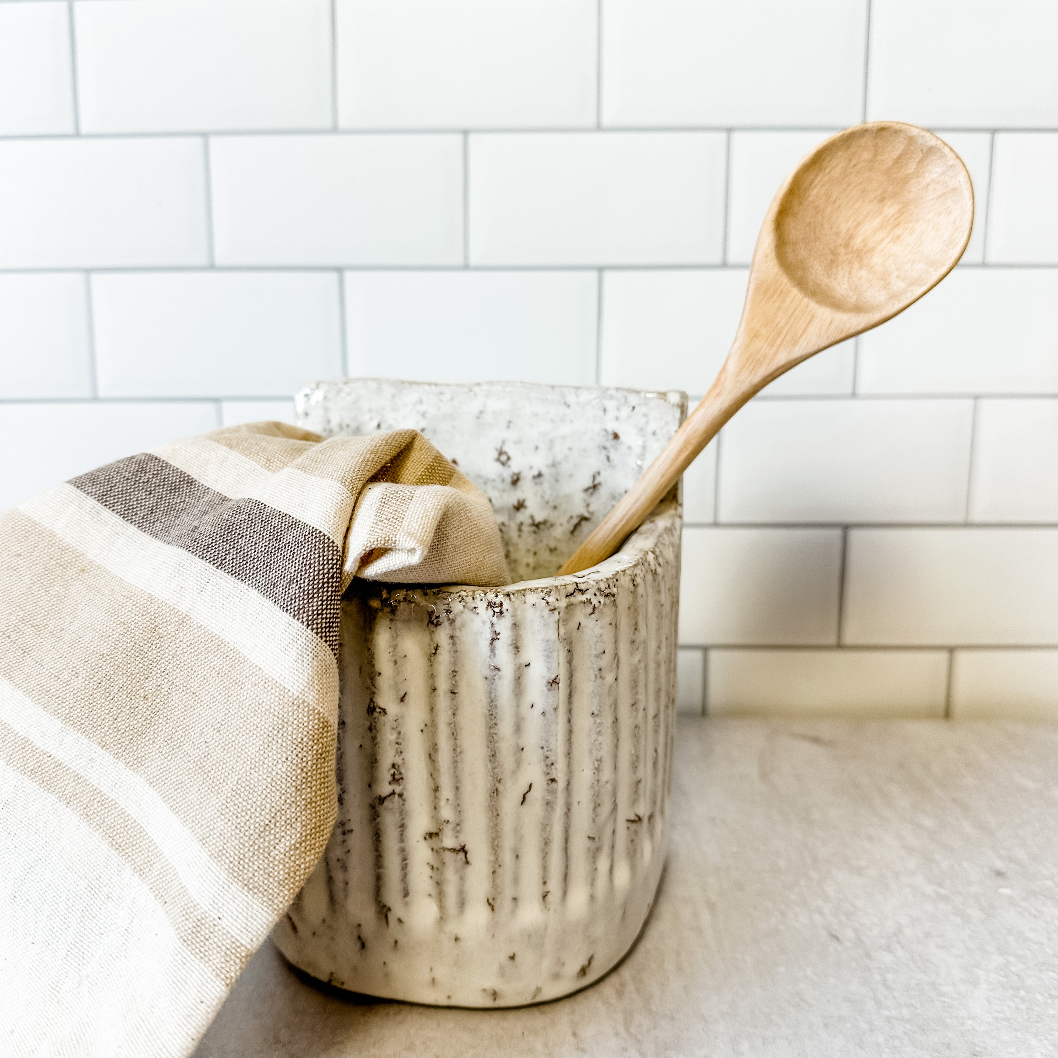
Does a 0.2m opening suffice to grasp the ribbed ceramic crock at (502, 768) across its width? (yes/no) Yes.
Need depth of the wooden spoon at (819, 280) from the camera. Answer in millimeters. 494mm.
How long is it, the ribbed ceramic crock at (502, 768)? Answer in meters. 0.216m.
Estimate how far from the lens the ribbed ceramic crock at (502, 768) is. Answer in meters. 0.451m.
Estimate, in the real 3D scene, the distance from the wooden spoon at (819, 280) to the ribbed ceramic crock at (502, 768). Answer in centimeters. 20.6cm.
